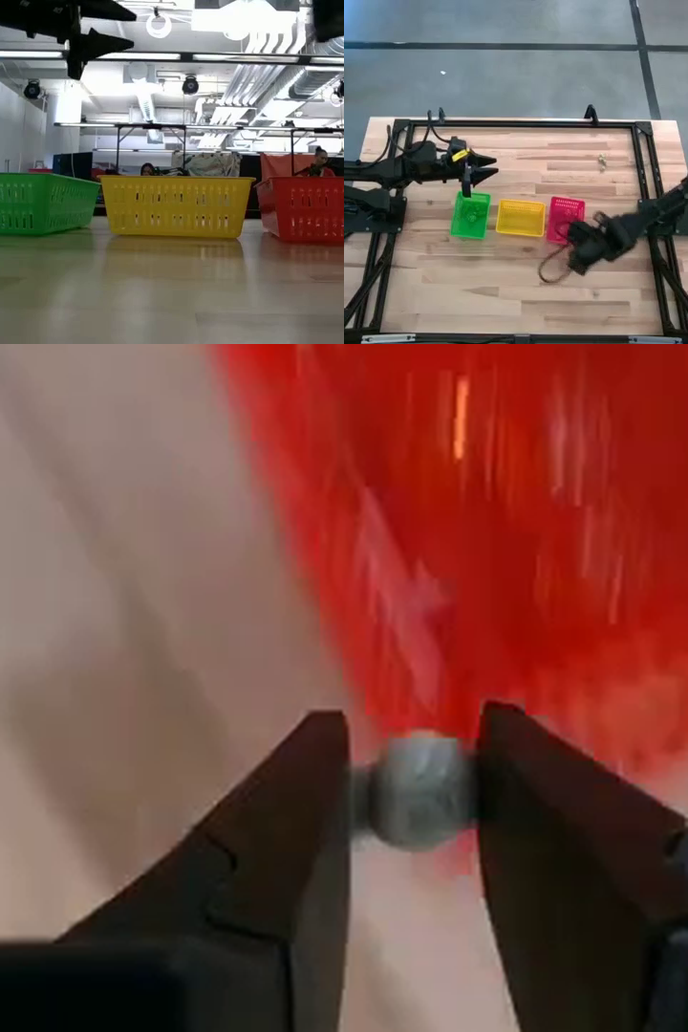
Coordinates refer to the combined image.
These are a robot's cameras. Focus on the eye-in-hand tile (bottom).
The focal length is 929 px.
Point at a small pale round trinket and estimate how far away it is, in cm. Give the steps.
Location: (412, 787)
Endpoints: (415, 734), (415, 850)
Apparent span = 850 − 734 = 116 px
Real span ≈ 1.4 cm
Depth = focal length × real span ÷ apparent span = 929 × 1.4 ÷ 116 = 11.2 cm
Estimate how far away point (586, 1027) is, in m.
0.071
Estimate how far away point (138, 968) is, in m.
0.035
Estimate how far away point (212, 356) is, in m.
0.205
